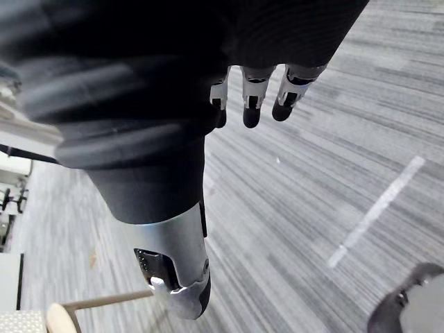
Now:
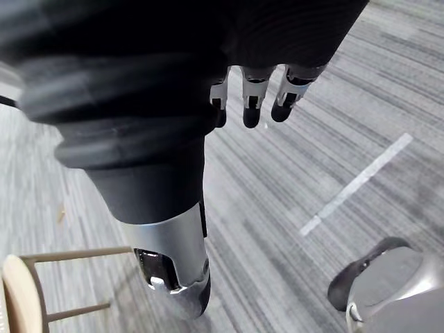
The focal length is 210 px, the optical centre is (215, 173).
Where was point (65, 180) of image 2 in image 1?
[96, 224]
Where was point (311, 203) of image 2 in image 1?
[334, 233]
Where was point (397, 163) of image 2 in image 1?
[414, 186]
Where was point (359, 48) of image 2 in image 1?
[356, 83]
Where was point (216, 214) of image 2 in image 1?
[239, 249]
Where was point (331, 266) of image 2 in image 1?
[367, 299]
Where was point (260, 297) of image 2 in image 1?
out of view
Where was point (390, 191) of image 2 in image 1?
[413, 215]
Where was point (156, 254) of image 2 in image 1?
on the gripper
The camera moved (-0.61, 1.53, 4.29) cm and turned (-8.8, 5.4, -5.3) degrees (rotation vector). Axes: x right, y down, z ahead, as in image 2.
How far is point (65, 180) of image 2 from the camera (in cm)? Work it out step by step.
Same point in image 1: (96, 224)
Lens distortion: small
Without the rotation = (96, 224) rotated by (8.8, -5.4, 5.3) degrees = (68, 180)
Disparity in x = 68 - 65 = 3 px, too small to triangulate
Depth by eye ≈ 152.6 cm
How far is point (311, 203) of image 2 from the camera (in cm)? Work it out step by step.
Same point in image 1: (334, 233)
Lens distortion: small
Without the rotation = (334, 233) rotated by (8.8, -5.4, 5.3) degrees = (302, 206)
Disparity in x = 302 - 311 = -9 px, too small to triangulate
Depth by eye ≈ 54.1 cm
